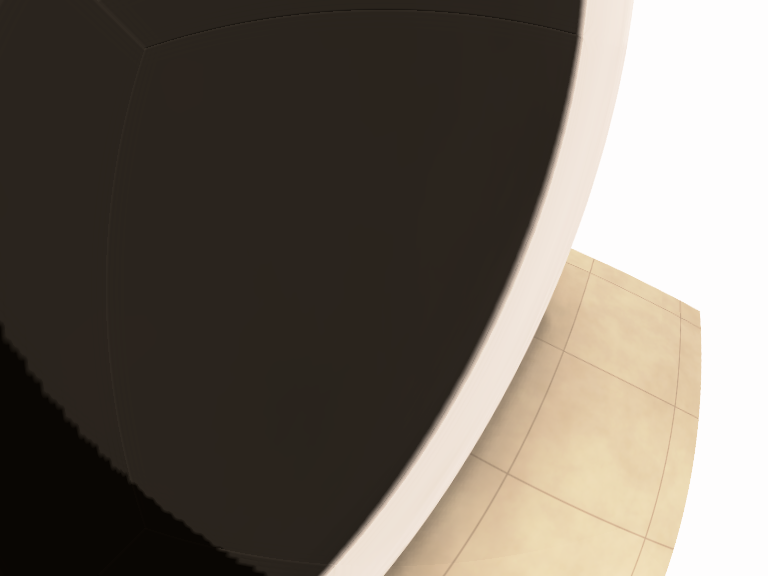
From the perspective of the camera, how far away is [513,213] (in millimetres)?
259

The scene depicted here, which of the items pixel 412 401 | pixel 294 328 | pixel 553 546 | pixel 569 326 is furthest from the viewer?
pixel 569 326

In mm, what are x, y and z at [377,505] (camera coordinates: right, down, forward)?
(-7, 229, 325)

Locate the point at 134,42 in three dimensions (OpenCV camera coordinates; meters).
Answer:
(-0.033, -0.032, 0.030)

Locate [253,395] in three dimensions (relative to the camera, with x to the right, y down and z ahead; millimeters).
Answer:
(-34, 28, 85)

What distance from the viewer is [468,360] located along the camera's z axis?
1.204 ft

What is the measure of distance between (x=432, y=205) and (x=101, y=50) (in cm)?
11.4

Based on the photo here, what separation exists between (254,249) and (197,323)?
1.8cm

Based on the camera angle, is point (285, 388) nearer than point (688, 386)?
Yes

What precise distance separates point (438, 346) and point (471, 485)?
1.991 feet

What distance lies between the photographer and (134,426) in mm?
55

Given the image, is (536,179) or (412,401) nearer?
(412,401)

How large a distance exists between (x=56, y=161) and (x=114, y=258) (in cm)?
1.8

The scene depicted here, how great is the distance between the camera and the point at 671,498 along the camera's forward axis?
21.90 inches

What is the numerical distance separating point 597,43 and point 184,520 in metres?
0.13

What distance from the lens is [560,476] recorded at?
2.154 ft

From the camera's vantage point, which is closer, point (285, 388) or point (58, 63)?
point (58, 63)

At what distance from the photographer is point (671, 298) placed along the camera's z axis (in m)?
1.02

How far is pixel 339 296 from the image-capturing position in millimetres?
101

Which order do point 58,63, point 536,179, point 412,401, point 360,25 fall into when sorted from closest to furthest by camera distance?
1. point 58,63
2. point 360,25
3. point 412,401
4. point 536,179

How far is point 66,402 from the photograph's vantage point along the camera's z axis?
0.132 feet

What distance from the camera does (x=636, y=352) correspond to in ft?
2.88

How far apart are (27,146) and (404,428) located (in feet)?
0.86
